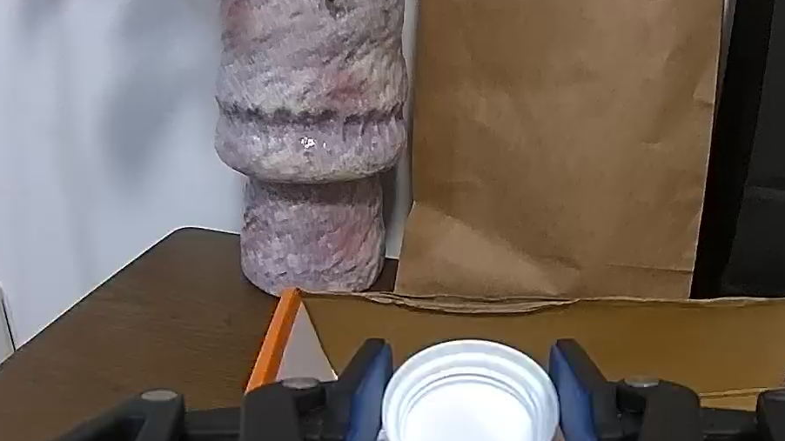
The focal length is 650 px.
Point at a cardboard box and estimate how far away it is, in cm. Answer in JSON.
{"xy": [730, 350], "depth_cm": 35.9}
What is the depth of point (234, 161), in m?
0.40
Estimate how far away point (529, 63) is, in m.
0.42
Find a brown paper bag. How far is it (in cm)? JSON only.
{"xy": [566, 60], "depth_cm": 40.9}
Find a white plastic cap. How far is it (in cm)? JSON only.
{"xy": [469, 413], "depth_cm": 13.4}
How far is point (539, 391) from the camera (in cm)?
13.6
